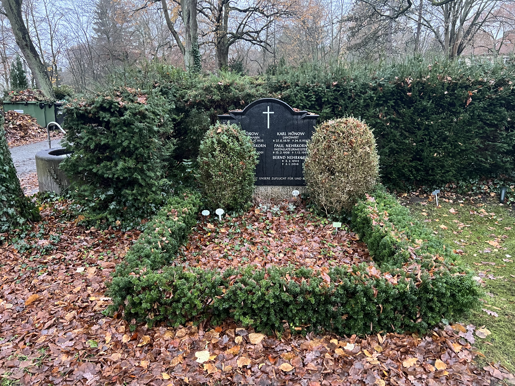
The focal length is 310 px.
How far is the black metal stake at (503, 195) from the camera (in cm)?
645.3
